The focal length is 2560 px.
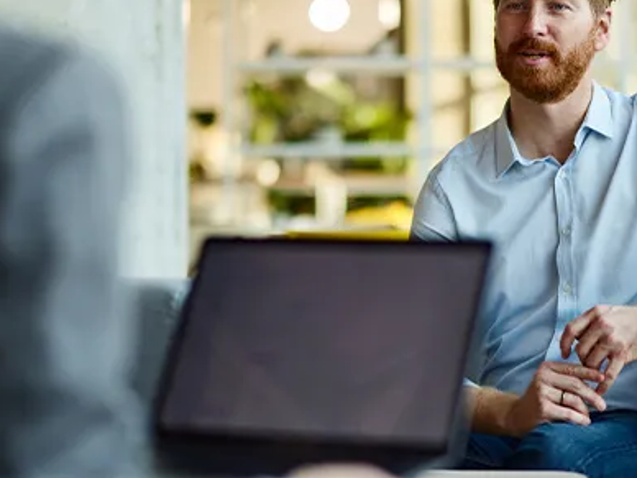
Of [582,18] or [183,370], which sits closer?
[183,370]

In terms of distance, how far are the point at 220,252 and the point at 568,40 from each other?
2.57 meters

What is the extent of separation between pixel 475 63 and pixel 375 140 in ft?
5.70

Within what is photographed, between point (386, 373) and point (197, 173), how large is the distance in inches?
705

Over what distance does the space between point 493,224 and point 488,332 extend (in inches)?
7.9

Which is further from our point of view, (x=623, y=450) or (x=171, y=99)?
(x=171, y=99)

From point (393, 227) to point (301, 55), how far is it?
7.40 m

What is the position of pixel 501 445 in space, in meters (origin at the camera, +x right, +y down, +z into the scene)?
(0.30, 0.34, 4.24)

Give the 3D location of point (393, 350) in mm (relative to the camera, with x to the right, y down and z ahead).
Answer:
(58, 87, 2003)

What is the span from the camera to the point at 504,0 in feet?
15.5

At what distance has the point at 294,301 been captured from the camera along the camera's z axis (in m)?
2.03

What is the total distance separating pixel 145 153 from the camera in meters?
5.96

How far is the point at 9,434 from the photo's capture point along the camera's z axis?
132 centimetres

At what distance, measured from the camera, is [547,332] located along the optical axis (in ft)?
14.3

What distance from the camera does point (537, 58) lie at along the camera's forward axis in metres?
4.54

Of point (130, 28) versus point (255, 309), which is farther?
point (130, 28)

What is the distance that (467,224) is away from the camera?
4.54 meters

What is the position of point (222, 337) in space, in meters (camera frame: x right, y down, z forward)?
(-0.08, 0.08, 2.09)

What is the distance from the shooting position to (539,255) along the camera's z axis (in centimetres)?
443

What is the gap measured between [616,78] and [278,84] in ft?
7.74

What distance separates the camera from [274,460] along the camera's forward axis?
1.93m

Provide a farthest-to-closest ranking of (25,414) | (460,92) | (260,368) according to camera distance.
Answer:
(460,92), (260,368), (25,414)

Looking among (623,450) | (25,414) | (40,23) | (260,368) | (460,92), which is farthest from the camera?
(460,92)
